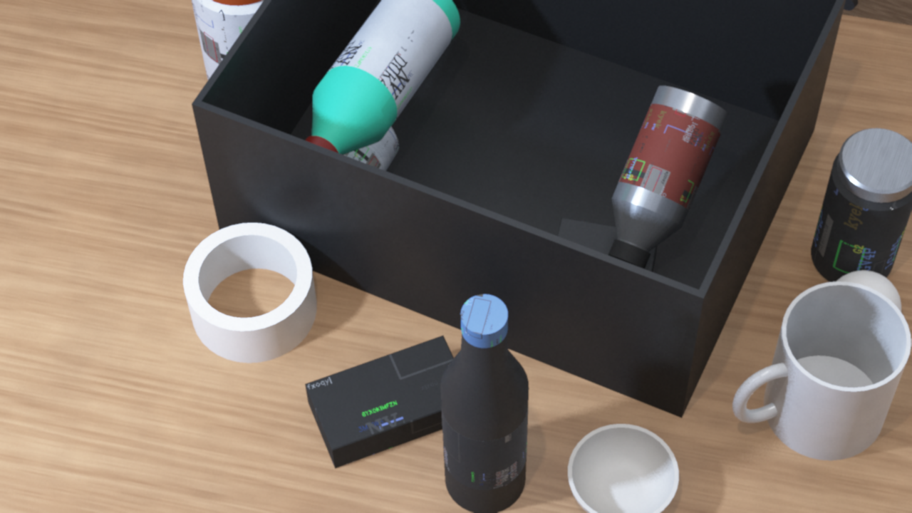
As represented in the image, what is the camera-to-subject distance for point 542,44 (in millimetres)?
1588

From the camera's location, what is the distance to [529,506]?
135.1 centimetres

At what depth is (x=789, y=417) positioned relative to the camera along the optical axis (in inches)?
52.91

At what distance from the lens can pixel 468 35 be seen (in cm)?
159.5

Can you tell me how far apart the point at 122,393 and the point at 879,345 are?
572mm

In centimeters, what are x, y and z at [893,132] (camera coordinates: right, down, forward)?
(32.5, -9.2, 136.6)

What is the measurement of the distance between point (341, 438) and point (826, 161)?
1.557ft

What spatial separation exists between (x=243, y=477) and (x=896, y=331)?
0.490 meters

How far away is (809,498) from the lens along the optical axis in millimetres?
1351

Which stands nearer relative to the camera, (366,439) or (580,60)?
(366,439)

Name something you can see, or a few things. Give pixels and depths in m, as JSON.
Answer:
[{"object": "jar", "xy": [865, 205], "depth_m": 1.353}]

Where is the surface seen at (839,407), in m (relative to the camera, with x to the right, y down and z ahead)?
(0.271, 0.106, 1.300)

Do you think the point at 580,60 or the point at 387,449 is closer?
the point at 387,449

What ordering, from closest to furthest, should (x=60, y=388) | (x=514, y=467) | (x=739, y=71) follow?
(x=514, y=467) < (x=60, y=388) < (x=739, y=71)

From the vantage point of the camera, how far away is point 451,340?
143.0 cm

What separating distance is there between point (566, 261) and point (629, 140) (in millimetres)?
271

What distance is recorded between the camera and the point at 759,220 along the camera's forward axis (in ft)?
4.586

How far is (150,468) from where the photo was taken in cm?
137.3
